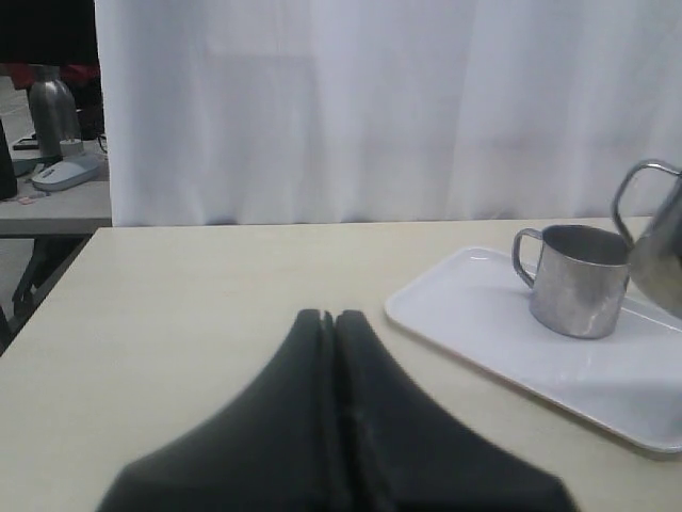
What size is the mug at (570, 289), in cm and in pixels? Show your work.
True span: about 10.7 cm
Opposite edges: (570, 225), (570, 335)
Span in the image = 335 - 225 = 110 px
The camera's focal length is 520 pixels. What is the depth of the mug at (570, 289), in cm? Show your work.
Distance from the camera = focal length * true span / span in the image = 520 * 10.7 / 110 = 50.6 cm
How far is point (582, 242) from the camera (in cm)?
51.3
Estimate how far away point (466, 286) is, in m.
0.57
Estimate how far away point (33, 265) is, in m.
0.99
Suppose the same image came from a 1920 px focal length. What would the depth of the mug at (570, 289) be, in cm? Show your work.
Distance from the camera = focal length * true span / span in the image = 1920 * 10.7 / 110 = 186.8 cm
